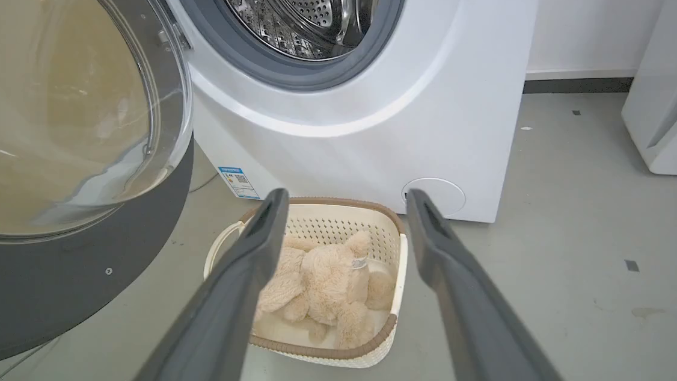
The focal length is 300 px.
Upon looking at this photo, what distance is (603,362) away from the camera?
0.403m

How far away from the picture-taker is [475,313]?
0.068 meters

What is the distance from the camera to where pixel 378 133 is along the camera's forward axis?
0.480m

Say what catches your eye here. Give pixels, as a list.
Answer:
- door (79, 279)

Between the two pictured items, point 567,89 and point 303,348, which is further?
point 567,89

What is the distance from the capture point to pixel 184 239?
778 mm

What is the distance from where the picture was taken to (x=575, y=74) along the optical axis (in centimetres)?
76.8

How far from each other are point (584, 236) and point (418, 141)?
0.369 metres

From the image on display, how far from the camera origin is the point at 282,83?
490 millimetres

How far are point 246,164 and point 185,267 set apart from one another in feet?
0.960

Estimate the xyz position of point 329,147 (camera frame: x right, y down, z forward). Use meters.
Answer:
(-0.016, -0.079, 0.539)

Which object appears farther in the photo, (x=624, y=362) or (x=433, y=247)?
(x=624, y=362)

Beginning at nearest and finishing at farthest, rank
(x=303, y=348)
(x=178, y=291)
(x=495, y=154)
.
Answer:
(x=303, y=348)
(x=495, y=154)
(x=178, y=291)

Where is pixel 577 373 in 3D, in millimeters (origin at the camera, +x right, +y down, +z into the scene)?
(334, 256, 402)

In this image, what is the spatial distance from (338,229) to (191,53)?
396 mm

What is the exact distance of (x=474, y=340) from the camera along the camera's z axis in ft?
0.209

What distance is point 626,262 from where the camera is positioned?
481 mm

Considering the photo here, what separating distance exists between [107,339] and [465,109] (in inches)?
32.10
